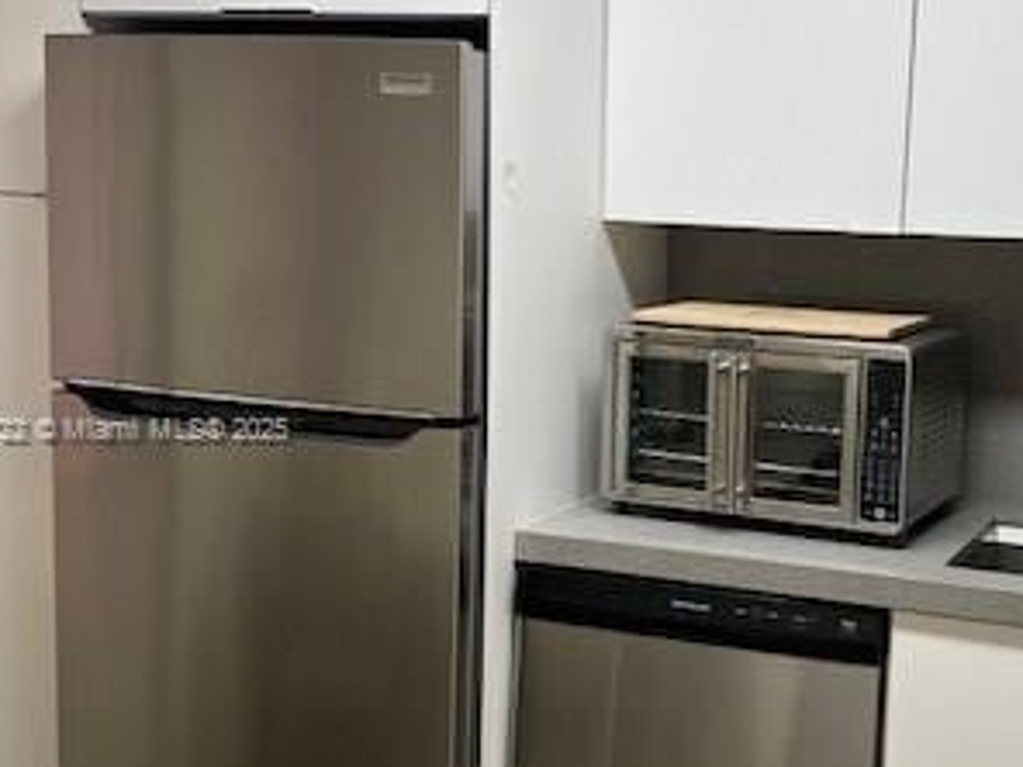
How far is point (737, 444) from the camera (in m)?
2.646
